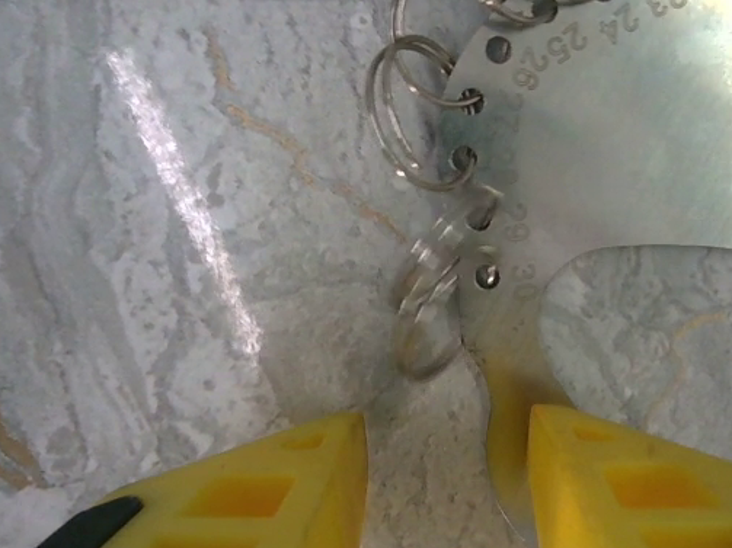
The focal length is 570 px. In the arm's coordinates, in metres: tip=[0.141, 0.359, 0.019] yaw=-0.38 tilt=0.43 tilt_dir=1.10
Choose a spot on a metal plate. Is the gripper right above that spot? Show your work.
Metal plate: at (718, 108)
Going straight down, the gripper lands at: (448, 428)
Offset right in the image ≈ 0.045 m
Offset up in the image ≈ 0.054 m
Image right, in the arm's axes = (cos(yaw), sin(yaw)) = (cos(-0.38), sin(-0.38)) = (0.929, -0.371)
Image up, in the arm's axes = (-sin(yaw), cos(yaw)) = (0.371, 0.929)
Move = offset right × image right + offset up × image up = 0.045 × (0.929, -0.371) + 0.054 × (0.371, 0.929) = (0.062, 0.033) m
Target = tip + move = (0.141, 0.359) + (0.062, 0.033) = (0.203, 0.392) m
Length of the move = √(0.062² + 0.033²) = 0.070 m
Lined up (within 0.02 m)? 0.070 ≥ 0.02, so no
